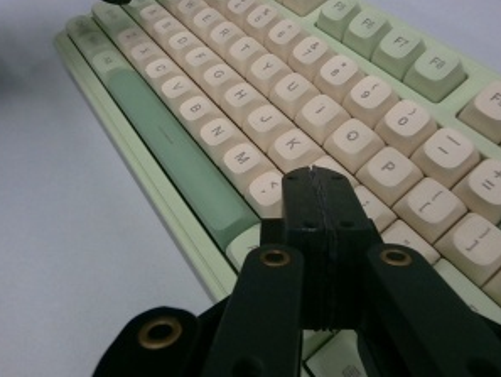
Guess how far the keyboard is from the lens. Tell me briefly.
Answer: Approximately 17.7 centimetres.
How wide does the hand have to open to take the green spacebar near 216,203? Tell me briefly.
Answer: About 1.7 centimetres across.
